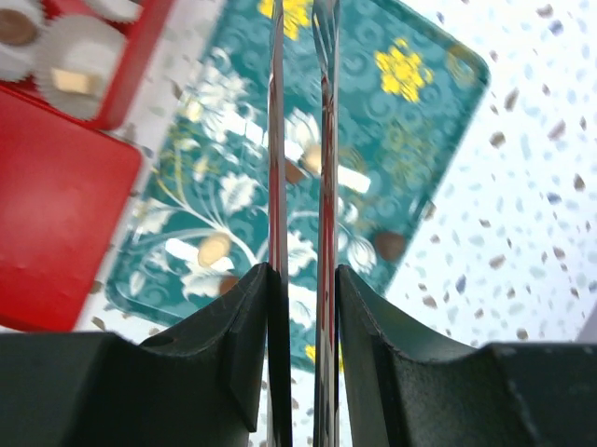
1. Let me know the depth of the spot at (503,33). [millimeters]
388 millimeters
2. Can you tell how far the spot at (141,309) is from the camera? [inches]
14.0 inches
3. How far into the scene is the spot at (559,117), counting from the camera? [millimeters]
422 millimeters
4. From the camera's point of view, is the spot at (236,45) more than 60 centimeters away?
no
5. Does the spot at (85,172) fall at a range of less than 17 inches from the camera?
yes
